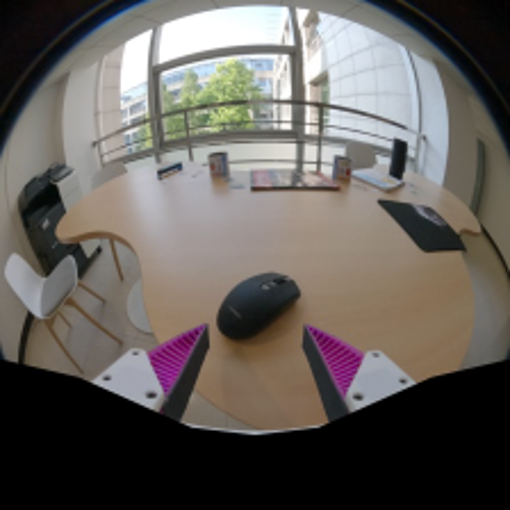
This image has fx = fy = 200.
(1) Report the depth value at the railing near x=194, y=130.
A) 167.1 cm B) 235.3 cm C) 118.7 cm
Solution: A
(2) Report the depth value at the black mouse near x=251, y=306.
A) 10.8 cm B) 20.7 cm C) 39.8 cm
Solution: B
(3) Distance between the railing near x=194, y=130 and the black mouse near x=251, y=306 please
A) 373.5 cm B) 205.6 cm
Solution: B
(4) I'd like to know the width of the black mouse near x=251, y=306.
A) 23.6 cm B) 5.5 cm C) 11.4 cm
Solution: B
